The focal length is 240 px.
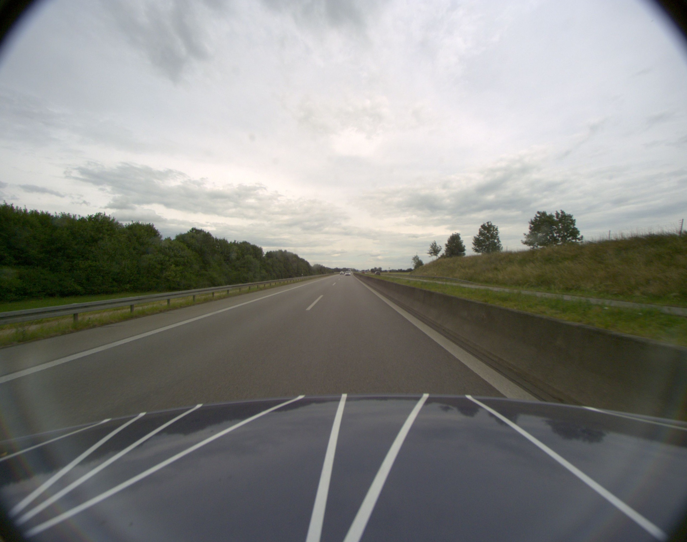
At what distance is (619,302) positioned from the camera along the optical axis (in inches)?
535

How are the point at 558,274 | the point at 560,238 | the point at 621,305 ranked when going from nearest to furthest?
the point at 621,305
the point at 558,274
the point at 560,238

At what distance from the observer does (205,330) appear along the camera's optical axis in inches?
289

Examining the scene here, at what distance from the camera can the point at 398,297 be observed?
11763 millimetres

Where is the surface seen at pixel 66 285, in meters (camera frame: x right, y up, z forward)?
(-41.52, -1.84, 35.92)

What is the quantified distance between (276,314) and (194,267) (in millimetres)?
56850

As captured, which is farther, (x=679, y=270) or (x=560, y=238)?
(x=560, y=238)

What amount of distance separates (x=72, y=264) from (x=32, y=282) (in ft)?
26.8

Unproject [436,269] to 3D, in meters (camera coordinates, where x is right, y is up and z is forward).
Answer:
(21.86, 1.04, 57.80)

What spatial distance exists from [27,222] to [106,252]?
11271 mm

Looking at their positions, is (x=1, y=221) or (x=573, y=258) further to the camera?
(x=1, y=221)

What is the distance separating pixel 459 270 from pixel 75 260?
67.5m

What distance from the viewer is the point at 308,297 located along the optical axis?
1579 cm

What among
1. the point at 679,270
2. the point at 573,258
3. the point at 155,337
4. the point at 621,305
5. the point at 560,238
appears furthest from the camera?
the point at 560,238

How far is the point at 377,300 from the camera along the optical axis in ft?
42.4

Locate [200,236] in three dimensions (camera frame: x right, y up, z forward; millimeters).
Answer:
(-43156, 10954, 72019)

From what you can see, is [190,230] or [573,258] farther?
[190,230]

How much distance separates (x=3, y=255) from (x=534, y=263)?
234 ft

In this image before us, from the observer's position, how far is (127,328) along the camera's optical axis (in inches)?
309

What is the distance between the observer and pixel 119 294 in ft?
139

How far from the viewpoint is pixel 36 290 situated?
32.4 m

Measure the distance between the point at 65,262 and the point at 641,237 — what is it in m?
74.3

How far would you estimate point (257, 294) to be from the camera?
19.3m
